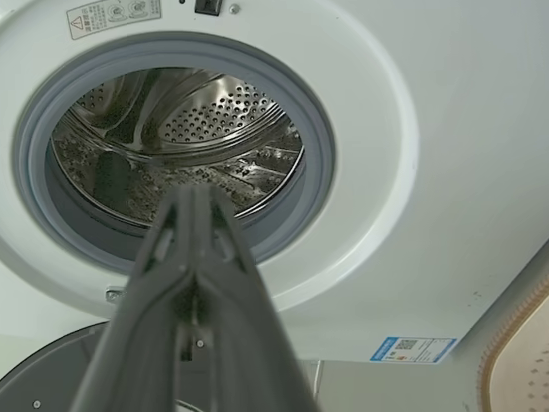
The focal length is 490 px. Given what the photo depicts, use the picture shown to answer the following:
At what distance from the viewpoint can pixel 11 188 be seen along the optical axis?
49.3 centimetres

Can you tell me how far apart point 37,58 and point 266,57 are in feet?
0.672

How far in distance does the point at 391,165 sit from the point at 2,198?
421 mm

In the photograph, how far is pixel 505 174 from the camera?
0.565m

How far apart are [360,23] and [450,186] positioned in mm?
228

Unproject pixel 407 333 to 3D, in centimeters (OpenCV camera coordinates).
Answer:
(18.5, 18.1, 76.3)

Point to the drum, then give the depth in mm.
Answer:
(176, 137), 928 mm

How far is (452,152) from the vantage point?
0.531 m

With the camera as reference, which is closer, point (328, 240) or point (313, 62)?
point (313, 62)

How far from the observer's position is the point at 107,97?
0.851 meters

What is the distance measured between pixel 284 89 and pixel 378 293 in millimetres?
335

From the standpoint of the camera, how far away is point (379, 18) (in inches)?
16.31

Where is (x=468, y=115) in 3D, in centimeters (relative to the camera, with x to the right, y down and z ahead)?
(18.0, -8.7, 50.1)

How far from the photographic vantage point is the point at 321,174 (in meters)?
0.545

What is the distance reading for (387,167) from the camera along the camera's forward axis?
551 millimetres

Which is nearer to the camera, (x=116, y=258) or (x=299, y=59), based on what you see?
(x=299, y=59)

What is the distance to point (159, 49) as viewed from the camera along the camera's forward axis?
0.419 metres
